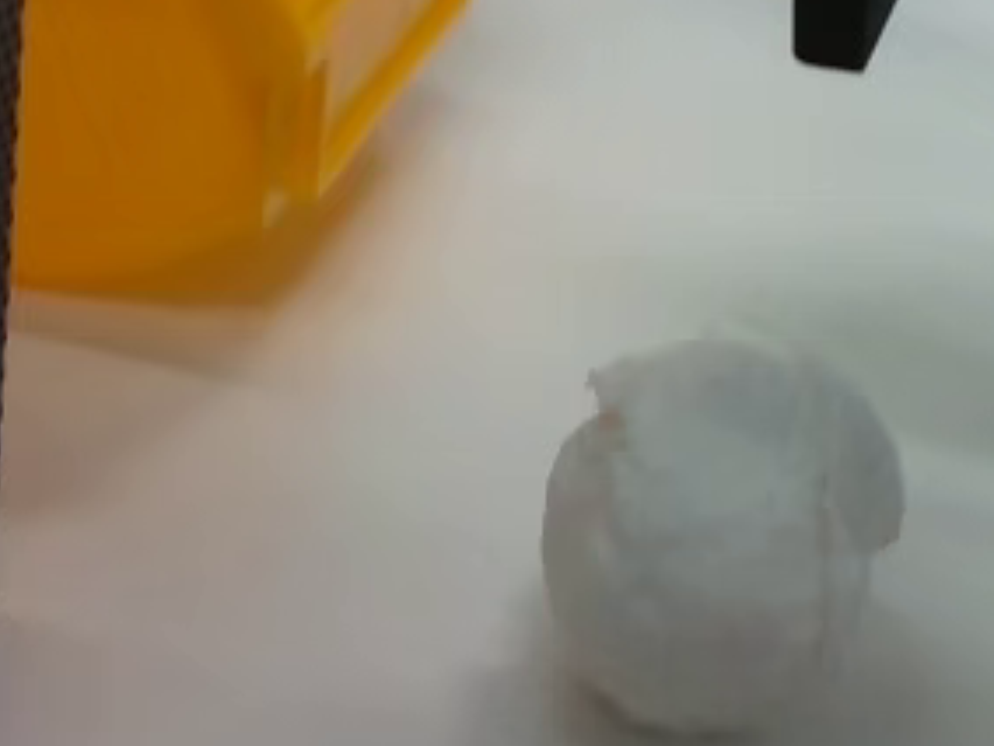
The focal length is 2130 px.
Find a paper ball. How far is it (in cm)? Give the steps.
Position in the image: (719, 523)
Opposite edges: (629, 721), (790, 351)
Span in pixels = √((790 − 629)² + (721 − 351)²) = 404 px
Actual span ≈ 5.5 cm
Distance from the camera = focal length × actual span / span in pixels = 2130 × 5.5 / 404 = 29.0 cm
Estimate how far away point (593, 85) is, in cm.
50.5
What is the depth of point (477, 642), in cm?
31.0
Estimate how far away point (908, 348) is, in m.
0.42
